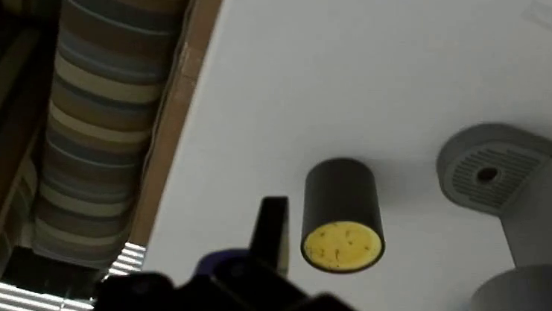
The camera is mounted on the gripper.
1. Looking at this photo, would you say pixel (335, 62) is nearer to the camera than pixel (439, 201)?
yes
2. Pixel (376, 174) is less than 30 cm from camera, true?
no
3. Is it pixel (404, 227) or pixel (511, 159) that's farther from the camera? Reply in plain English.
Of pixel (404, 227) and pixel (511, 159), the one sitting further away is pixel (404, 227).
4. camera to pixel (140, 228) distance pls
Reply in plain English.
By my estimate, pixel (140, 228) is 76.0 cm from the camera.
